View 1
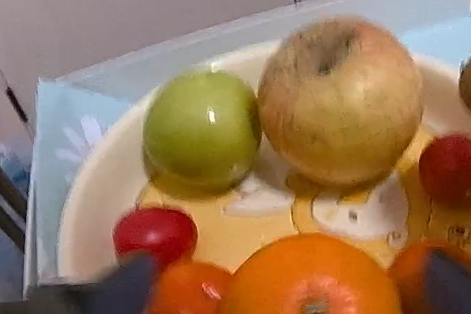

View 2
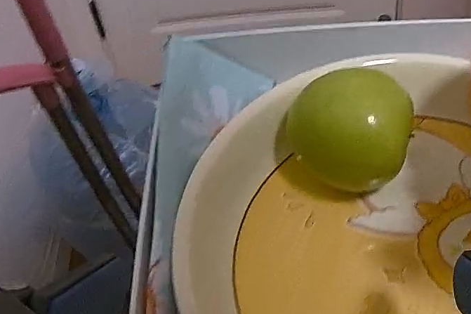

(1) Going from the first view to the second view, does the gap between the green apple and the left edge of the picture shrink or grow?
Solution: Grow
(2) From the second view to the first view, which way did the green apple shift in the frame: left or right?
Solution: Left
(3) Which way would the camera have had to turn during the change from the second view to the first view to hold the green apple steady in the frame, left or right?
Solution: Left
